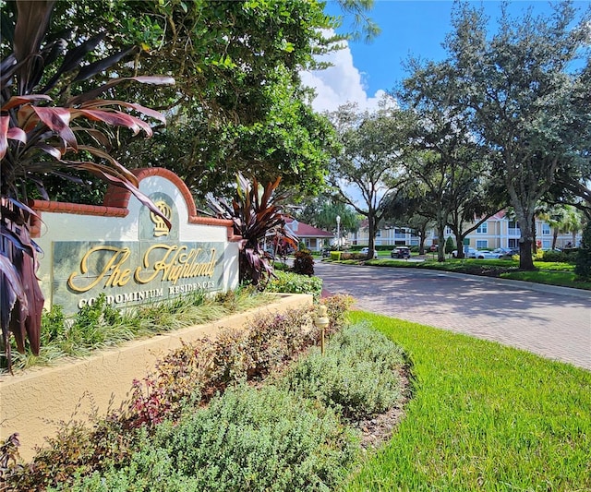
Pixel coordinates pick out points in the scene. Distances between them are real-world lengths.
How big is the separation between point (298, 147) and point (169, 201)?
327 centimetres

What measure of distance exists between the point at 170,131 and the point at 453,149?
54.4 feet

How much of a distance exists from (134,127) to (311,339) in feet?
13.8

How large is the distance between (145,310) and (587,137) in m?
16.8

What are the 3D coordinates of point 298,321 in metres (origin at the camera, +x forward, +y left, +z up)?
(5.40, -0.05, -1.12)

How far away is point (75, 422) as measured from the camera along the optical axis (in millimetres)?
2658

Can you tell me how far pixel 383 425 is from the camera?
3.54 m

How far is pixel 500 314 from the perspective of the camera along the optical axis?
959 centimetres

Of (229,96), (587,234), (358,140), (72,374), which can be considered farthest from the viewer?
(358,140)

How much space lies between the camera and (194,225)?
17.1 ft

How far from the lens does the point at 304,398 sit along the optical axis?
372 centimetres

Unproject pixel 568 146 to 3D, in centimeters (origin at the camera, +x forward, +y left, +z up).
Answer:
(1407, -1052, 385)

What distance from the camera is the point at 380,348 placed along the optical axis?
17.3ft

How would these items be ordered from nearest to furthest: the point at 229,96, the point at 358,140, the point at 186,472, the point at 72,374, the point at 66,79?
the point at 186,472, the point at 72,374, the point at 66,79, the point at 229,96, the point at 358,140

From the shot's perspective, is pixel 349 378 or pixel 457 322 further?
pixel 457 322

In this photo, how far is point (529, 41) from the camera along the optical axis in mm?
14719

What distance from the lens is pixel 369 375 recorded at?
4113 millimetres

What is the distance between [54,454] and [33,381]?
0.54 metres

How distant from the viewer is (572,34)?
1470cm

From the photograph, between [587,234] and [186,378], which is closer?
[186,378]

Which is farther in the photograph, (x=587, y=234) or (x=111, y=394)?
(x=587, y=234)

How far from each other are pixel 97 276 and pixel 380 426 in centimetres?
325

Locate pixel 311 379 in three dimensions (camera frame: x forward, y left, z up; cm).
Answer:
(396, -18, -145)
